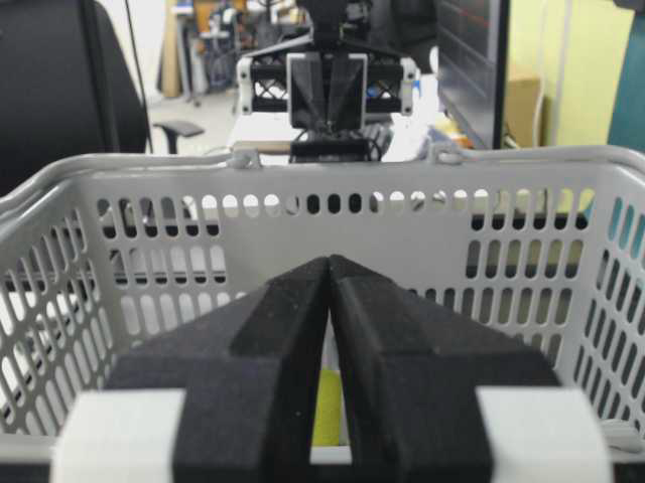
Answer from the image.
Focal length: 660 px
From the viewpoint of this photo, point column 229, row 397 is 7.9 centimetres away.
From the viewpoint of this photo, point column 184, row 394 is 8.0 centimetres away.
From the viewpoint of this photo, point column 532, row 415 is 7.7 centimetres away.
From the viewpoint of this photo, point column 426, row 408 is 7.8 centimetres away.
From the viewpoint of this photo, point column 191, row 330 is 9.7 centimetres away.
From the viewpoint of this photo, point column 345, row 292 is 12.2 centimetres away.
